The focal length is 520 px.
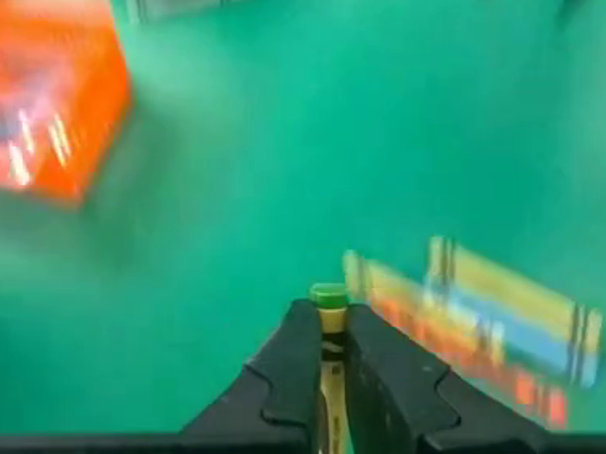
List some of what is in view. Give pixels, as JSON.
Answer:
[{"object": "yellow-green crayon", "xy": [327, 363]}]

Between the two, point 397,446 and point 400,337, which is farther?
point 400,337

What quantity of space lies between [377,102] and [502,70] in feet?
0.227

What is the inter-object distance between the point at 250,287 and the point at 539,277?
0.137m

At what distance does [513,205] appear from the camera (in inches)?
10.15

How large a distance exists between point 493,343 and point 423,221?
0.068 metres

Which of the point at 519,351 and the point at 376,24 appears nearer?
the point at 519,351

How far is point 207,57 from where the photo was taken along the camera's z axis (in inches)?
13.18

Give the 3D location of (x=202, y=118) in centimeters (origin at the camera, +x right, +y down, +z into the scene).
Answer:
(-6.1, -6.6, 31.5)

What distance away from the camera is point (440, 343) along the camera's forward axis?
23.5 cm

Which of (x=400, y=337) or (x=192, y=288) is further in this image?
(x=192, y=288)

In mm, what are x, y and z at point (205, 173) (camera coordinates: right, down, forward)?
(-56, -31, 299)

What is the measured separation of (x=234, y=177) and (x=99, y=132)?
0.092 m

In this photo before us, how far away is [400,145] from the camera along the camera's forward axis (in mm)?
283

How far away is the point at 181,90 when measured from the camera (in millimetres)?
327

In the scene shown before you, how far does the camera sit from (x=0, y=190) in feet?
1.052

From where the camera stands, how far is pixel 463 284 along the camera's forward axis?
24.5 cm

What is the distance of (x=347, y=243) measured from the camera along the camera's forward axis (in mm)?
265
